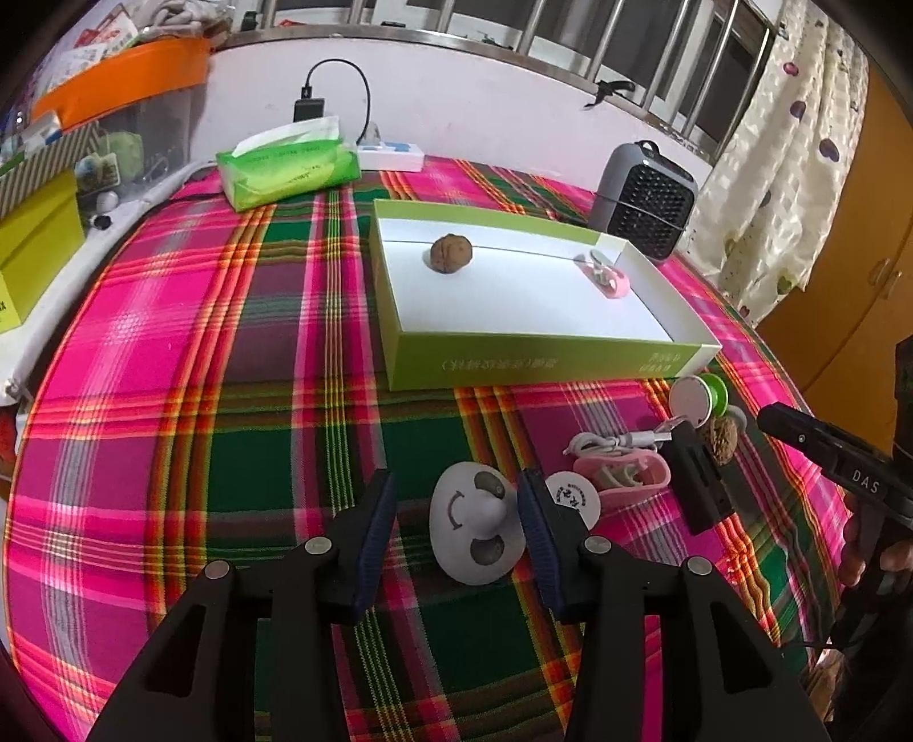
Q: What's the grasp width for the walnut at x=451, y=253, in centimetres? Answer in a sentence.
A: The breadth of the walnut at x=451, y=253 is about 2.8 centimetres.
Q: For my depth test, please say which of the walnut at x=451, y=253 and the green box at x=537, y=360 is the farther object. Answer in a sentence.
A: Of the walnut at x=451, y=253 and the green box at x=537, y=360, the one with the larger depth is the walnut.
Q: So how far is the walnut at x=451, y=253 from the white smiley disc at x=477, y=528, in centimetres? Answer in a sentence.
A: As the crow flies, the walnut at x=451, y=253 to the white smiley disc at x=477, y=528 is 17.2 centimetres.
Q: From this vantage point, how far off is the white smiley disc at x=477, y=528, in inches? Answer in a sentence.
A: From where the picture was taken, the white smiley disc at x=477, y=528 is about 4.3 inches away.
